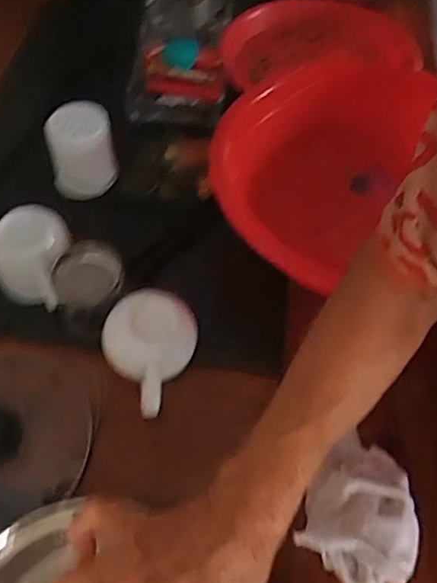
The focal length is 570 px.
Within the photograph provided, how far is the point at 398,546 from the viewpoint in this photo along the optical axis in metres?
0.422

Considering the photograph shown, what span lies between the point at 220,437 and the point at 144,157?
32.1cm

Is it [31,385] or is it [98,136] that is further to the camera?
[98,136]

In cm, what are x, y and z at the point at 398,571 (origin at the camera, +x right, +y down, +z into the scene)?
(12.5, 19.4, 41.8)

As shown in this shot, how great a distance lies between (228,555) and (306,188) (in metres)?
0.408

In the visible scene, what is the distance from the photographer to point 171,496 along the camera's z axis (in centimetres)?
49.3

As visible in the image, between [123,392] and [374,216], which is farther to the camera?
[374,216]

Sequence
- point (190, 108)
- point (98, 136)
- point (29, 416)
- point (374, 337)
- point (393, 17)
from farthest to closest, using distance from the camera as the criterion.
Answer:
point (393, 17)
point (190, 108)
point (98, 136)
point (29, 416)
point (374, 337)

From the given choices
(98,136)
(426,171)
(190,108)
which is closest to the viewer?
(426,171)

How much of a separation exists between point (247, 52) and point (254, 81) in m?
0.051

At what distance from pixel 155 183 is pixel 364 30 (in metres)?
0.410

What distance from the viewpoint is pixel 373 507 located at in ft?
1.413

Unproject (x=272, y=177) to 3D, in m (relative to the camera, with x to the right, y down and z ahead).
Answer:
(0.058, -0.121, 0.604)

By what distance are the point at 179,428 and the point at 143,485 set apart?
54 millimetres

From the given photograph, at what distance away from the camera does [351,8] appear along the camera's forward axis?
0.821 m

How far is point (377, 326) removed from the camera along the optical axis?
358mm

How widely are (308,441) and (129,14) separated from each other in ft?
2.582

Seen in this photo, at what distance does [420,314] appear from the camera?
37.6 cm

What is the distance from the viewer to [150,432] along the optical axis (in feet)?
1.627

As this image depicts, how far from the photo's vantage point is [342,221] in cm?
62.8

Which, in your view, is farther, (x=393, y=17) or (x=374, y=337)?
(x=393, y=17)

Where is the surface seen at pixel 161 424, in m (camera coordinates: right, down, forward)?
(-0.049, 0.112, 0.499)

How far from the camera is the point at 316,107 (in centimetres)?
62.5
